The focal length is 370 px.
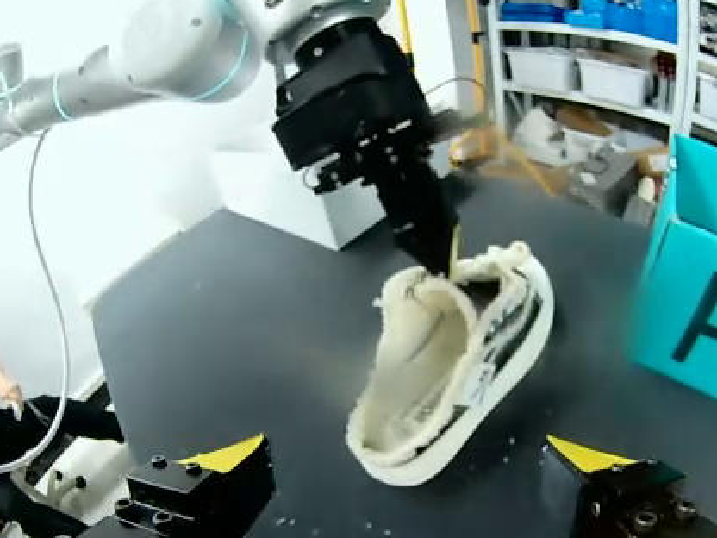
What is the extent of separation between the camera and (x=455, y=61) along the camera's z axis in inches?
76.47

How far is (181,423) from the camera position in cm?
33.7

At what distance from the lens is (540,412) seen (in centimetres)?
25.9

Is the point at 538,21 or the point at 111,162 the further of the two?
the point at 538,21

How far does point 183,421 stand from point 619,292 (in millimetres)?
510

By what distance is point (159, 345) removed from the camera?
1.481 ft

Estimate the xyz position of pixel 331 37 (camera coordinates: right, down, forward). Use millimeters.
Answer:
(-21, -146, 196)

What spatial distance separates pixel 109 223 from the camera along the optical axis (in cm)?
126.9

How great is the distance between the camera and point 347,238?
0.526m

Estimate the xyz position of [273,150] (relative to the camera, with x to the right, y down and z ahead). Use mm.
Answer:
(-200, -274, 798)

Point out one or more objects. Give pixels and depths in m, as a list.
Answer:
- shoe [452,347]: 0.273 m

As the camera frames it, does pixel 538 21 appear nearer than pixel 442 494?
No

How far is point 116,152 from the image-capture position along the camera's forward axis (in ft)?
3.954

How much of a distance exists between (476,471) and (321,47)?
1.040ft

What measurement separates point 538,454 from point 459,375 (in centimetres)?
9.9

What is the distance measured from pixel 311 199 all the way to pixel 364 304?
17.0 centimetres

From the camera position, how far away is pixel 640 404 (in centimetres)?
23.1

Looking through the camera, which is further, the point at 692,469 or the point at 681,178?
the point at 681,178
